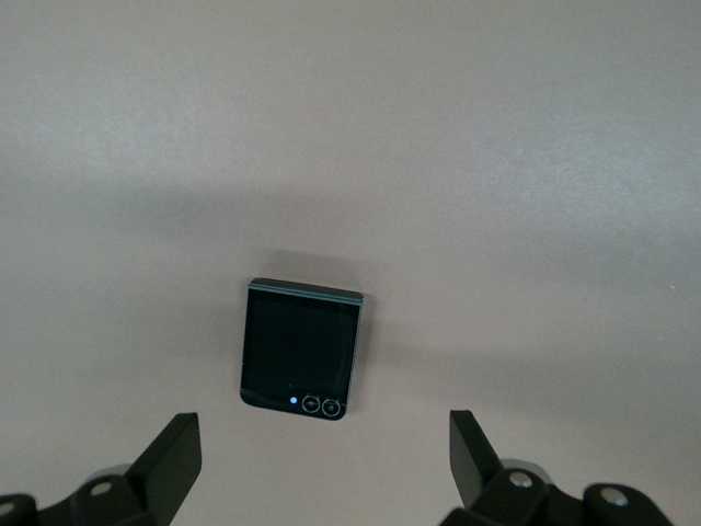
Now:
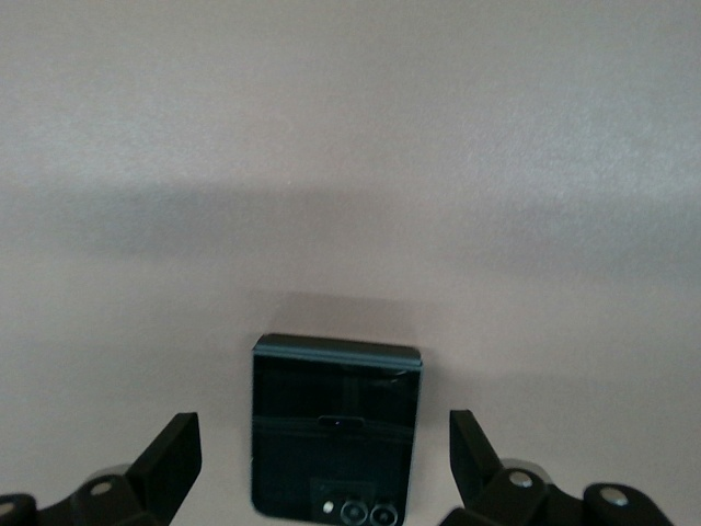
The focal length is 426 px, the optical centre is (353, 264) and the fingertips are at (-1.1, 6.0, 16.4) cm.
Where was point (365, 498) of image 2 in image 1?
[319, 394]
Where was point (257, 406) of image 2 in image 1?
[249, 325]
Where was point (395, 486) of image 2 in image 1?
[340, 387]
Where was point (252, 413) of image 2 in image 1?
[245, 330]
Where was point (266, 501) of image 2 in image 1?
[251, 394]
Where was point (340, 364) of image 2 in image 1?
[307, 298]
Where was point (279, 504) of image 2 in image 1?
[260, 396]
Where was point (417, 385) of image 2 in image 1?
[357, 316]
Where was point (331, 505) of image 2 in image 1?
[296, 399]
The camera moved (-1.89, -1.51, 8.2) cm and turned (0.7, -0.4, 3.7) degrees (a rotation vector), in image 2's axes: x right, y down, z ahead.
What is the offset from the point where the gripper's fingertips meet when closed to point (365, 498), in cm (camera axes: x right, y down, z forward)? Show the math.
Same point in image 1: (319, 394)
Lens distortion: small
Corrected for the turn = (319, 394) rotated by (-0.7, 0.4, -3.7) degrees = (331, 401)
Shift in y = 401 - 498 = -97 px
Pixels from centre = 401 - 264 = 137 px
Depth = (focal length × move down - pixels from centre × move ahead) / shift = (426 × (-1.51) - 137 × 8.2) / (-97) = (-643.26 - 1123.4) / (-97) = -1766.66 / (-97) = 18.2 cm
Right of the camera = (x - centre x) × depth / focal length = (365 - 353) × 18.2 / 426 = 0.5 cm
Down from the camera = (y - centre y) × depth / focal length = (498 - 264) × 18.2 / 426 = 10.0 cm
From the fingertips = (right, down, depth) - fingertips = (0.5, 10.0, 18.2) - (-1.1, 6.0, 16.4) = (1.6, 4.0, 1.8) cm
Between the fingers? no
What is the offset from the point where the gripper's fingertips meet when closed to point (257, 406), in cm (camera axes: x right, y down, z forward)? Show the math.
Same point in image 1: (249, 325)
Lens distortion: small
Corrected for the turn = (249, 325) rotated by (-0.7, 0.4, -3.7) degrees = (256, 337)
Shift in y = 337 - 406 = -69 px
Pixels from centre = 337 - 264 = 73 px
Depth = (focal length × move down - pixels from centre × move ahead) / shift = (426 × (-1.51) - 73 × 8.2) / (-69) = (-643.26 - 598.6) / (-69) = -1241.86 / (-69) = 18.0 cm
Right of the camera = (x - centre x) × depth / focal length = (257 - 353) × 18.0 / 426 = -4.1 cm
Down from the camera = (y - centre y) × depth / focal length = (406 - 264) × 18.0 / 426 = 6.0 cm
From the fingertips = (right, down, depth) - fingertips = (-4.1, 6.0, 18.0) - (-1.1, 6.0, 16.4) = (-3.0, 0.0, 1.6) cm
Between the fingers? no
